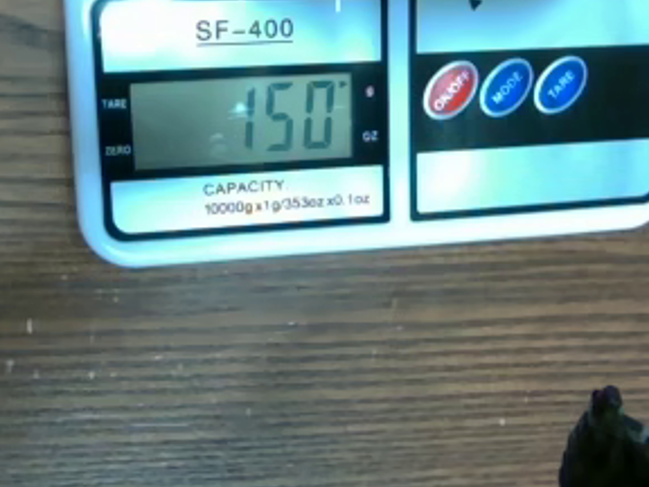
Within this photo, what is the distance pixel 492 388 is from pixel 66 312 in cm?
11.6

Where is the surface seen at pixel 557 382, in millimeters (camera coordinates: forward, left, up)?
(216, -64, -38)

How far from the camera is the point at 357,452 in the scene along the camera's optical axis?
0.202 m

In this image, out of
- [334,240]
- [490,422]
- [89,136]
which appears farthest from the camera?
[490,422]

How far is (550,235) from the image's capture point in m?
0.196

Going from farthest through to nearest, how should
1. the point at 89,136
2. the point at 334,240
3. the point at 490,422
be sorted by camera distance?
the point at 490,422, the point at 334,240, the point at 89,136

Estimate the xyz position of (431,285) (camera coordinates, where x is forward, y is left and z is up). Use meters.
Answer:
(0.203, -0.028, -0.011)

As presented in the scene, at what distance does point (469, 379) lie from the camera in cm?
20.9

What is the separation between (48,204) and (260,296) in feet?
0.193

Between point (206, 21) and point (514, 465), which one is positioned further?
point (514, 465)

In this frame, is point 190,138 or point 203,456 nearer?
point 190,138

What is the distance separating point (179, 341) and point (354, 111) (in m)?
0.073

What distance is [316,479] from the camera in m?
0.200

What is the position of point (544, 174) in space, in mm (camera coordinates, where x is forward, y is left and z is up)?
(191, -54, 18)

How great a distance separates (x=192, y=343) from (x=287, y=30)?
3.22 inches

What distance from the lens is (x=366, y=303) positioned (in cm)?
19.9

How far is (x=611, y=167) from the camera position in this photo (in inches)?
7.71

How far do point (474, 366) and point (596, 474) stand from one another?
108 mm

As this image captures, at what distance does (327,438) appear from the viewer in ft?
0.655

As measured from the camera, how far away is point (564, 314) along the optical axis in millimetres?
214

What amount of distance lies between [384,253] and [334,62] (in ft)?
0.180

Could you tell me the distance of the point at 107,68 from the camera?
0.158 metres

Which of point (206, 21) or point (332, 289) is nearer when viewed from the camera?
point (206, 21)
